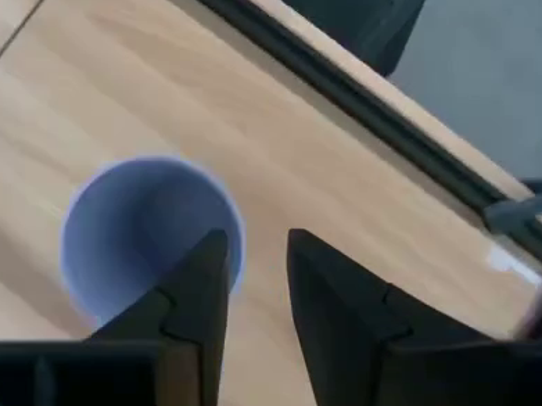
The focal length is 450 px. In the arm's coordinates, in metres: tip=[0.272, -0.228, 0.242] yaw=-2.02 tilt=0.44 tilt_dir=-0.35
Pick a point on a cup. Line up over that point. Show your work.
Cup: at (108, 262)
Where the gripper would land: (250, 221)
Error right in the picture ≈ -0.069 m
Error up in the picture ≈ -0.016 m
Picture right, in the arm's axes = (cos(yaw), sin(yaw)) = (cos(-2.02), sin(-2.02)) = (-0.434, -0.901)
Picture up, in the arm's axes = (-sin(yaw), cos(yaw)) = (0.901, -0.434)
Move = error right × picture right + error up × picture up = -0.069 × (-0.434, -0.901) + (-0.016) × (0.901, -0.434) = (0.016, 0.069) m
New position = tip + move = (0.272, -0.228) + (0.016, 0.069) = (0.288, -0.159) m
Length of the move = √(0.016² + 0.069²) = 0.071 m
Lined up before moving (within 0.02 m)? 0.071 ≥ 0.02, so no
